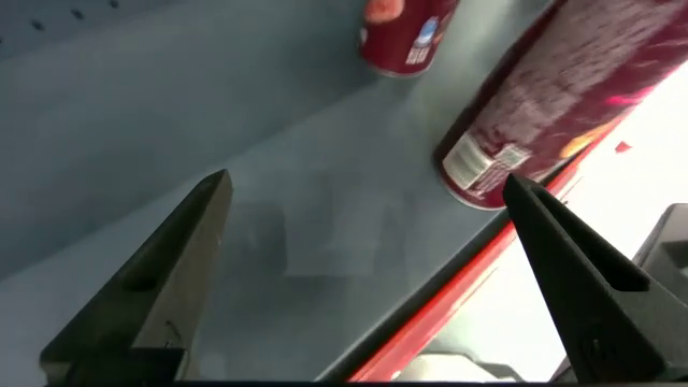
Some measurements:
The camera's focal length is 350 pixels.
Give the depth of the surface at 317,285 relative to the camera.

19 centimeters

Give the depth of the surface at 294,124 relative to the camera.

24 centimeters

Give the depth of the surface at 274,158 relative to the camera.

23 centimeters

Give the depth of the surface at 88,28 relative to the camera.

25 centimeters

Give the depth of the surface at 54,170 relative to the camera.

20 centimeters

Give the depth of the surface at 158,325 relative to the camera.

7 centimeters

